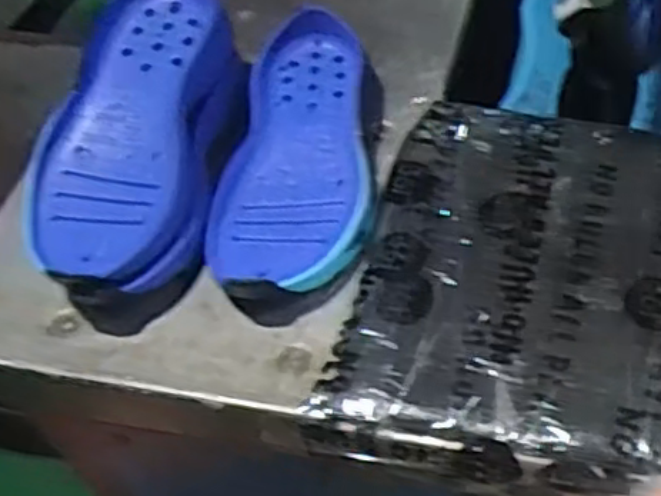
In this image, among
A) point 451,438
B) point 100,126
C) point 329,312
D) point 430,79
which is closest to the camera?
point 451,438

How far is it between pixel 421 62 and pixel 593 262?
20.4cm

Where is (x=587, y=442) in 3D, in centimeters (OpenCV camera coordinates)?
(12.1, 9.2, 41.7)

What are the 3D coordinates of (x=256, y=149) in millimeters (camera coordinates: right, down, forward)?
(-42, -57, 553)

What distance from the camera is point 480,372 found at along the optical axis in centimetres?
44.6

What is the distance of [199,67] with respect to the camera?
0.54 m

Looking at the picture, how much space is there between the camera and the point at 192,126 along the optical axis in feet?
1.76

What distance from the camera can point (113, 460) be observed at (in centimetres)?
58.2

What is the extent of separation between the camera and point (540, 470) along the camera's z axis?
42.5 cm

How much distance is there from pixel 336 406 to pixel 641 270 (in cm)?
17.6

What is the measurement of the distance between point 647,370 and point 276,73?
28.9 centimetres

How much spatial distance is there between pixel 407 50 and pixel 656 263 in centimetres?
23.8

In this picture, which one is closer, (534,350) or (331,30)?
(534,350)

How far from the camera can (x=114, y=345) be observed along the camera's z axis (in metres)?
0.49

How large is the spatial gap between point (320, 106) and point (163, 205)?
122 mm

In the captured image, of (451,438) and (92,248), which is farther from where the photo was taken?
(92,248)

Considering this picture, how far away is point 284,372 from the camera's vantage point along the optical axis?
0.47 metres

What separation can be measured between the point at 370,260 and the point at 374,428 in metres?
0.10

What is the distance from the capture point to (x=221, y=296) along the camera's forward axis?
1.662 ft

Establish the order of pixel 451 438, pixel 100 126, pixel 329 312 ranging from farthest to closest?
pixel 100 126, pixel 329 312, pixel 451 438

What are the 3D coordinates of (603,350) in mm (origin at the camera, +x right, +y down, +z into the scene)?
(136, 51, 443)

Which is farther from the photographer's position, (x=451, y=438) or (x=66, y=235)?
(x=66, y=235)

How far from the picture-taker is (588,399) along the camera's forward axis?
42.8cm
